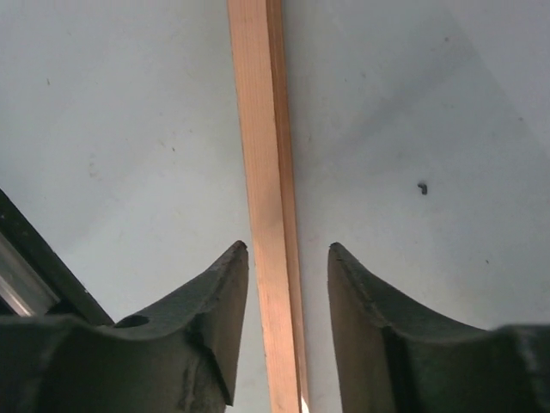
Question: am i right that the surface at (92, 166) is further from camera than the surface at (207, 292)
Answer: Yep.

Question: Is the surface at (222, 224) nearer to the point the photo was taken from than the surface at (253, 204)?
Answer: Nope.

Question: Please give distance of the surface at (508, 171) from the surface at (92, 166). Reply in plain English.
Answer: It's about 19.8 centimetres.

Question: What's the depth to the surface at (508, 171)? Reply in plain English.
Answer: Looks like 16.7 centimetres.

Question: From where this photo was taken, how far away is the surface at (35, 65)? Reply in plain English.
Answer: I'd estimate 17.1 centimetres.

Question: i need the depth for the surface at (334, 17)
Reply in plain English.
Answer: That's 15.5 centimetres.

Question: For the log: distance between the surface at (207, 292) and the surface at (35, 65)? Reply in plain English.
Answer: The distance is about 14.7 centimetres.

